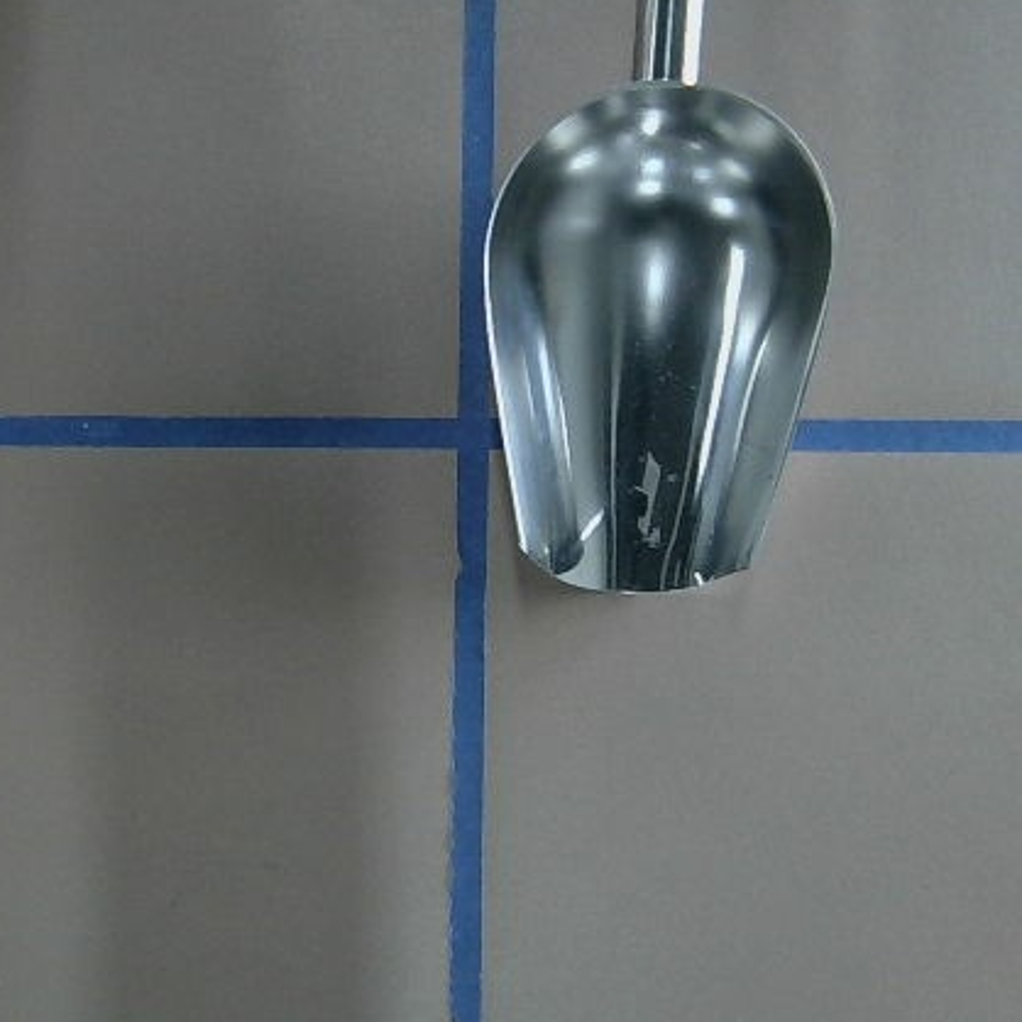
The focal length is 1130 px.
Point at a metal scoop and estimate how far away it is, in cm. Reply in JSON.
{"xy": [658, 231], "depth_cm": 32.4}
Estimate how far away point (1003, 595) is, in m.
0.346
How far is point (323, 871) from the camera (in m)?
0.359
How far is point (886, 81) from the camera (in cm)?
35.4
